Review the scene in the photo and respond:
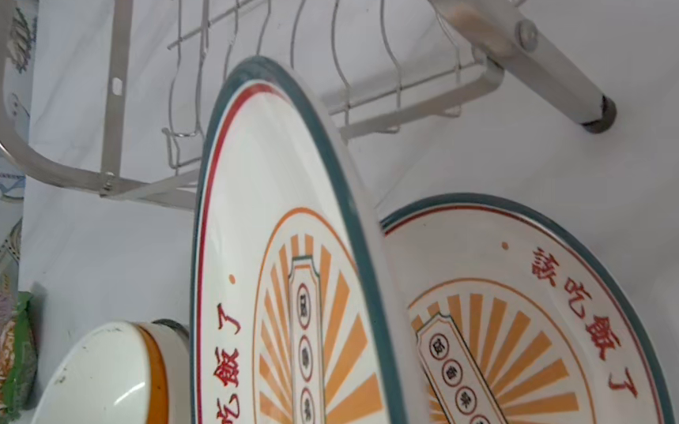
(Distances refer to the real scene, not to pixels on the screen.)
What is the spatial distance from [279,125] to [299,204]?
0.070ft

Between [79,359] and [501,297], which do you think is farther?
[79,359]

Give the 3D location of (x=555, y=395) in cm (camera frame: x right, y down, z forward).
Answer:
(9.4, 7.5, 21.6)

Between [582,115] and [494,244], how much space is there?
68 mm

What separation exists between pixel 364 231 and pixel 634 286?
0.171 meters

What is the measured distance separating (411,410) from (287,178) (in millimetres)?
102

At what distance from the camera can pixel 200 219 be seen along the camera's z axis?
0.724ft

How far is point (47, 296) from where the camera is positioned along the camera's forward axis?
0.682 m

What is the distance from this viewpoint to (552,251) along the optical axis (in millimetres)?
212

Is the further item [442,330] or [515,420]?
[442,330]

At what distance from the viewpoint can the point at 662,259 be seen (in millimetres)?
193

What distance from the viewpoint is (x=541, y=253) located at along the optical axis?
21.7 cm

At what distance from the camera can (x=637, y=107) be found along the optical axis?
20.8 cm

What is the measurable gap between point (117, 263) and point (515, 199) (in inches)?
17.12

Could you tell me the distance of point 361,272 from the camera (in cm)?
7.5

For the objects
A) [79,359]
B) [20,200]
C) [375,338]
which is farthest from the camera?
[20,200]

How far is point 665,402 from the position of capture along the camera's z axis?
0.553 ft

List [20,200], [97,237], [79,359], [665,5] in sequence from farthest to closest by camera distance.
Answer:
[20,200]
[97,237]
[79,359]
[665,5]

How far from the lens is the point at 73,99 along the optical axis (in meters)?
0.702

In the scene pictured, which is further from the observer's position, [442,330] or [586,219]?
[442,330]

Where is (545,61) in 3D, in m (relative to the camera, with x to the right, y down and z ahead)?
(0.070, -0.048, 0.171)

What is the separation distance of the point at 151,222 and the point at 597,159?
1.356 feet

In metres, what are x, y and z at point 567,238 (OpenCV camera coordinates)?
(0.092, 0.010, 0.200)
